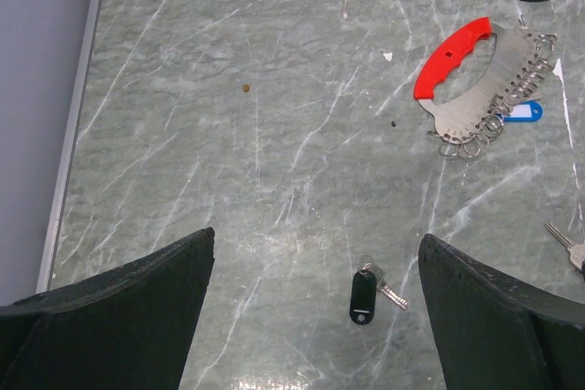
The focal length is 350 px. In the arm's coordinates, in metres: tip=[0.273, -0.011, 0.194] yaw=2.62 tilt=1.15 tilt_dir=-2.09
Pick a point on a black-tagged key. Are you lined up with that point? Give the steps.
Black-tagged key: at (362, 300)
Where the gripper would land if lowered vertically: (326, 266)
Gap right in the image ≈ 0.033 m
Gap up in the image ≈ -0.029 m
Image right, in the arm's axes = (cos(yaw), sin(yaw)) = (cos(2.62), sin(2.62)) = (-0.867, 0.498)
Image up, in the arm's axes = (-sin(yaw), cos(yaw)) = (-0.498, -0.867)
Move = gap right × image right + gap up × image up = 0.033 × (-0.867, 0.498) + (-0.029) × (-0.498, -0.867) = (-0.014, 0.042) m
Target = tip + move = (0.273, -0.011) + (-0.014, 0.042) = (0.259, 0.031) m
Length of the move = √((-0.014)² + 0.042²) = 0.044 m
Lined up (within 0.02 m)? 0.044 ≥ 0.02, so no
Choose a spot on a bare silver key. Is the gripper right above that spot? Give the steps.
Bare silver key: at (580, 252)
Where the gripper would land if lowered vertically: (326, 266)
Gap right in the image ≈ 0.237 m
Gap up in the image ≈ 0.015 m
Image right, in the arm's axes = (cos(yaw), sin(yaw)) = (cos(2.62), sin(2.62)) = (-0.867, 0.498)
Image up, in the arm's axes = (-sin(yaw), cos(yaw)) = (-0.498, -0.867)
Move = gap right × image right + gap up × image up = 0.237 × (-0.867, 0.498) + 0.015 × (-0.498, -0.867) = (-0.213, 0.105) m
Target = tip + move = (0.273, -0.011) + (-0.213, 0.105) = (0.060, 0.094) m
Length of the move = √((-0.213)² + 0.105²) = 0.237 m
Lined up (within 0.02 m)? 0.237 ≥ 0.02, so no
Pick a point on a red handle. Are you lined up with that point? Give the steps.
Red handle: at (456, 48)
Where the gripper would land if lowered vertically: (326, 266)
Gap right in the image ≈ 0.133 m
Gap up in the image ≈ 0.223 m
Image right, in the arm's axes = (cos(yaw), sin(yaw)) = (cos(2.62), sin(2.62)) = (-0.867, 0.498)
Image up, in the arm's axes = (-sin(yaw), cos(yaw)) = (-0.498, -0.867)
Move = gap right × image right + gap up × image up = 0.133 × (-0.867, 0.498) + 0.223 × (-0.498, -0.867) = (-0.226, -0.127) m
Target = tip + move = (0.273, -0.011) + (-0.226, -0.127) = (0.047, -0.138) m
Length of the move = √((-0.226)² + (-0.127)²) = 0.259 m
Lined up (within 0.02 m)? 0.259 ≥ 0.02, so no
